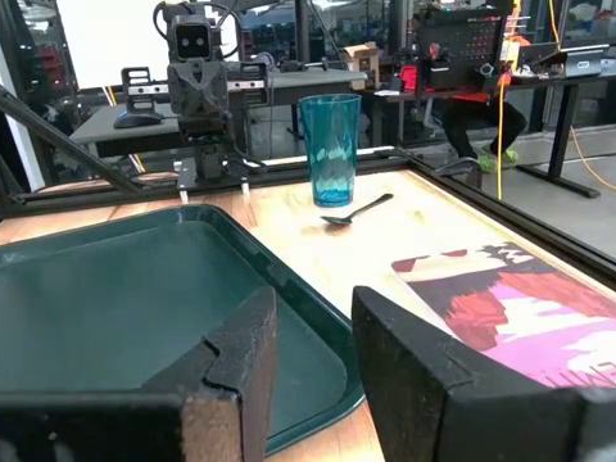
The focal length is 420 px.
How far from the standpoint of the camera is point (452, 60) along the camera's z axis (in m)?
2.292

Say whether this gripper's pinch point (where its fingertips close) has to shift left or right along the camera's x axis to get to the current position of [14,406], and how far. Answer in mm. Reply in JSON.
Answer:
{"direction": "left", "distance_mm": 27}

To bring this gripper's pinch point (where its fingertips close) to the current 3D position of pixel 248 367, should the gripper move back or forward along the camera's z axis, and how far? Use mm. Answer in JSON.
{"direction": "back", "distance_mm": 46}

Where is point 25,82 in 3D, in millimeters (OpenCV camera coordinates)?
(-2095, -1098, 2932)

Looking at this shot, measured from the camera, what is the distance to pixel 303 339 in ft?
1.164

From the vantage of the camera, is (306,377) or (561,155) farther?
(561,155)

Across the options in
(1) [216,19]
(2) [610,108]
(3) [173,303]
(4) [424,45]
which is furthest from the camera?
(2) [610,108]

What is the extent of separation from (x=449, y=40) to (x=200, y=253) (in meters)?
2.200

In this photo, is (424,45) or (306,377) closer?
(306,377)

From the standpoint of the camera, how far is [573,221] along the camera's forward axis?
8.551 feet

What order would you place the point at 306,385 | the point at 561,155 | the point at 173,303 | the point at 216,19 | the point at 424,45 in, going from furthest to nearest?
the point at 561,155 > the point at 424,45 > the point at 216,19 > the point at 173,303 > the point at 306,385

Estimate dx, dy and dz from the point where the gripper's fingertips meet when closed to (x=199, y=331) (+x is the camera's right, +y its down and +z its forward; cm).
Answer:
(-10.1, 7.2, 26.2)

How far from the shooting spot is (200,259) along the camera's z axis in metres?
0.496

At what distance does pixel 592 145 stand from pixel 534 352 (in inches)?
176.84

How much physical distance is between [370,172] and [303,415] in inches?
22.13

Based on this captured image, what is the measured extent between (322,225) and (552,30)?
3259 mm

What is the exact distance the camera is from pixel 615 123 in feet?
15.404

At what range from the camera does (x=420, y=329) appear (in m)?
0.082

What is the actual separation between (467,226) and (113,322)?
17.00 inches

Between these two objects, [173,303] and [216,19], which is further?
[216,19]

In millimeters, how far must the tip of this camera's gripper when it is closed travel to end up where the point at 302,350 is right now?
245

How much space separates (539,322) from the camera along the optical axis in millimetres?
358

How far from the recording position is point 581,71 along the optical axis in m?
2.576

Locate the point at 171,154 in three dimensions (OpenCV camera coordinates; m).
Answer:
(-0.330, -0.183, 0.987)

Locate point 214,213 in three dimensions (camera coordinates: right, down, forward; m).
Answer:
(-0.133, -0.024, 0.589)

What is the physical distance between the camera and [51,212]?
0.670 metres

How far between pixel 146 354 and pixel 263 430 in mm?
301
